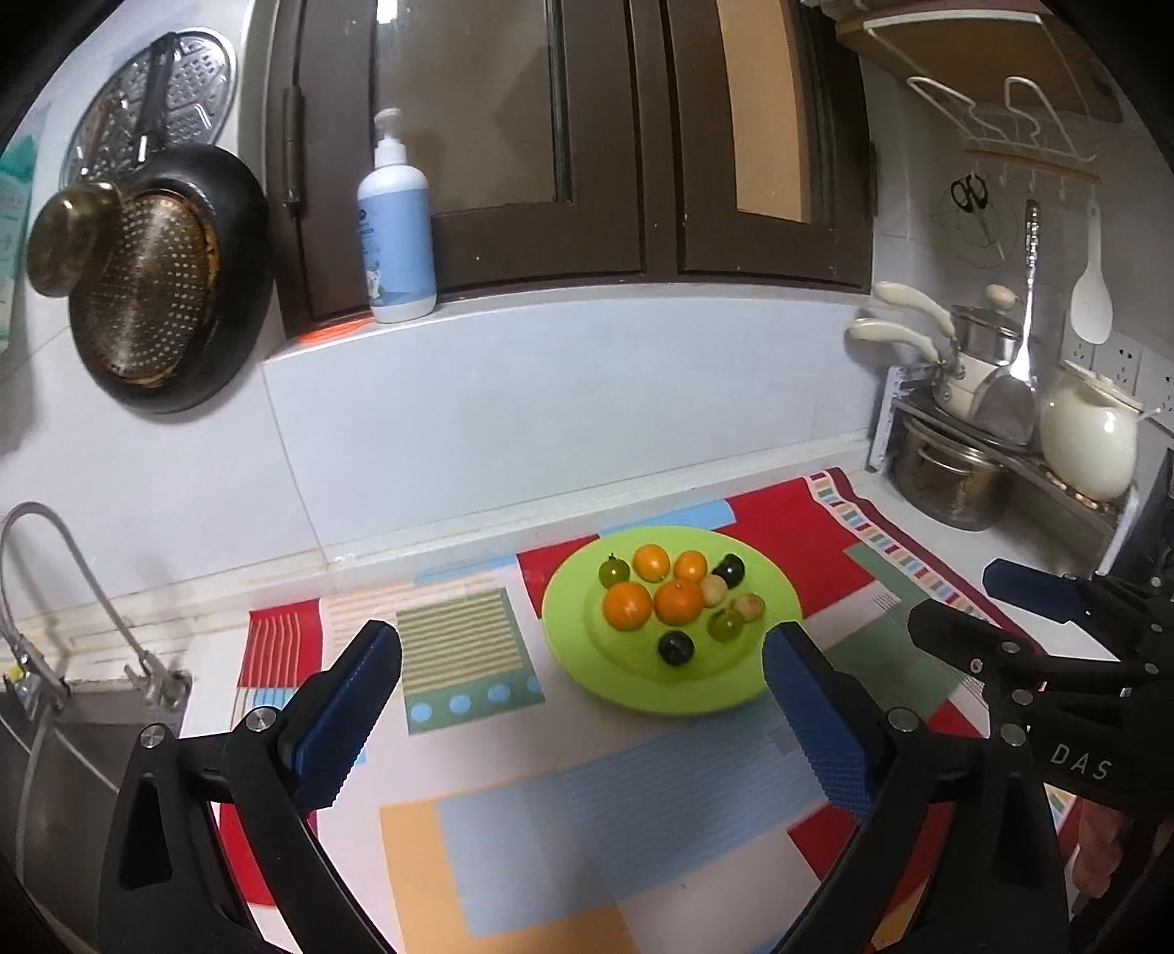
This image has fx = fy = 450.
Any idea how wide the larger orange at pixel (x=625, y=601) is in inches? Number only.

1.5

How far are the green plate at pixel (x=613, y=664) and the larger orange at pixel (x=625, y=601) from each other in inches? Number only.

2.0

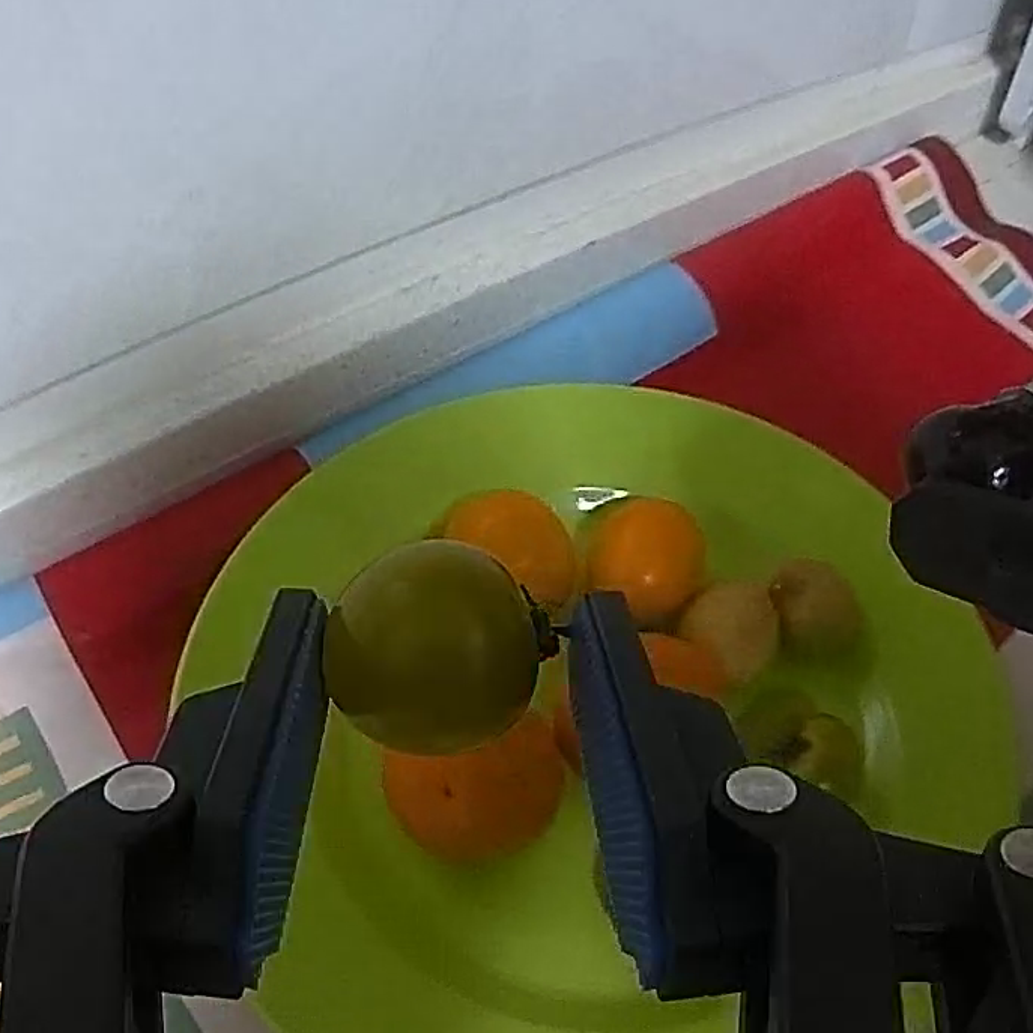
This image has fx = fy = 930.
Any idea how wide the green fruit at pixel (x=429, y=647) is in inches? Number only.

1.0

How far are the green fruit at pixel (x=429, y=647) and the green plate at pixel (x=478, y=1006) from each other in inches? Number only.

4.8

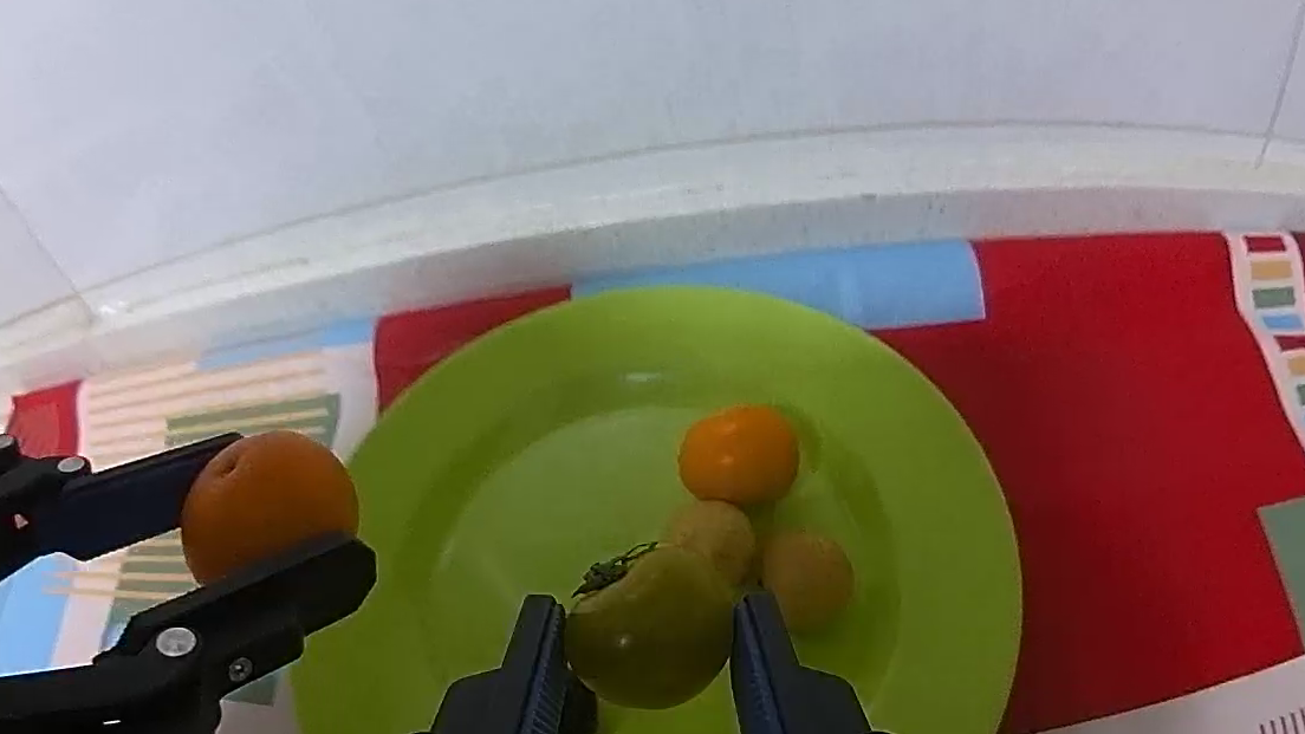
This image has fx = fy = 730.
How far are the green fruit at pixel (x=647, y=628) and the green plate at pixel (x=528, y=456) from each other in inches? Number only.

5.6

